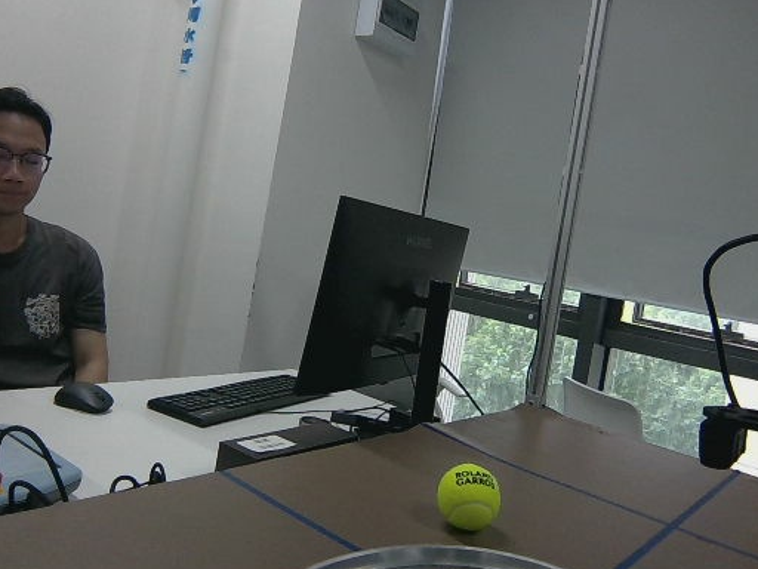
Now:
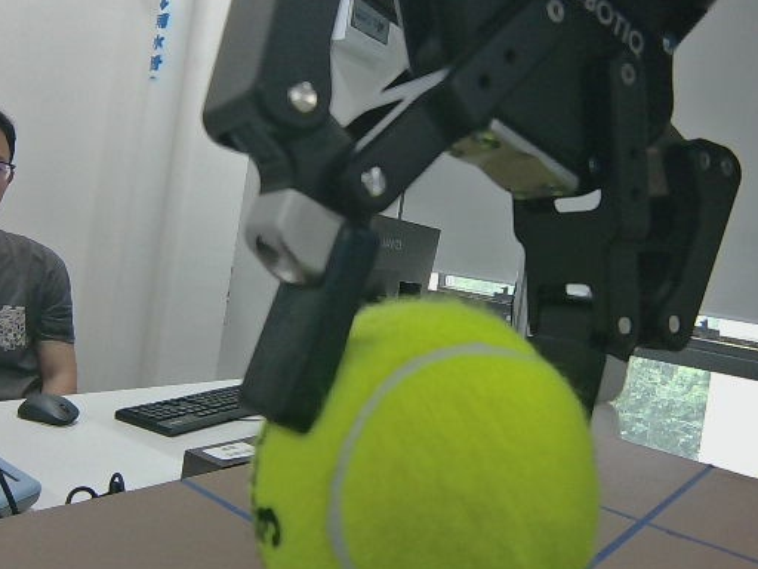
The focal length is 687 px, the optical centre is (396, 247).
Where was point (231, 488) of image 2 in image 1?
[268, 480]
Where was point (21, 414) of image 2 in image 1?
[57, 401]
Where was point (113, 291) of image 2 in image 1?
[140, 281]
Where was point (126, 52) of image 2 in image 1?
[157, 45]
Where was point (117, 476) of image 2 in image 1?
[158, 466]
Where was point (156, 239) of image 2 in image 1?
[183, 231]
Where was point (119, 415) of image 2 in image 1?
[151, 405]
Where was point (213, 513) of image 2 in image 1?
[253, 505]
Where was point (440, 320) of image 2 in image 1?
moved
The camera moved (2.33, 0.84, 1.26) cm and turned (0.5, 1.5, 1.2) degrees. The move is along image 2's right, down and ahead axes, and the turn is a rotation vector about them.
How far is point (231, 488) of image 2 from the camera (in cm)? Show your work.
Match in image 1: (268, 480)
Lens distortion: small
With the camera's turn undone = (268, 480) rotated by (-0.5, -1.5, -1.2) degrees = (254, 491)
Disparity in x = 254 - 231 = 23 px
Pixels from centre = 254 - 396 = -142 px
Depth = (focal length × move right - pixels from centre × move ahead) / disparity = (687 × 2.33 - (-142) × 1.26) / 23 = (1600.71 - (-178.92)) / 23 = 1779.63 / 23 = 77.4 cm
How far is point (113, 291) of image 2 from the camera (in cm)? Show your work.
Match in image 1: (140, 281)
Lens distortion: small
With the camera's turn undone = (140, 281) rotated by (-0.5, -1.5, -1.2) degrees = (120, 293)
Disparity in x = 120 - 113 = 7 px, too small to triangulate
Depth ≈ 260.8 cm
